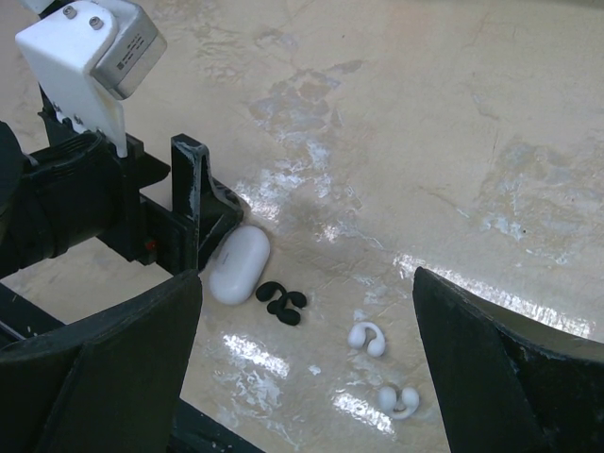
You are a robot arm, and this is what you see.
In camera coordinates, pixel (356, 399) has a depth of 0.272 m.
The Euclidean distance from the black earbuds @ (281, 302) to the closed white case @ (238, 263) measures 0.046 m.
Seen from the camera, the closed white case @ (238, 263) lies at a depth of 0.298 m.
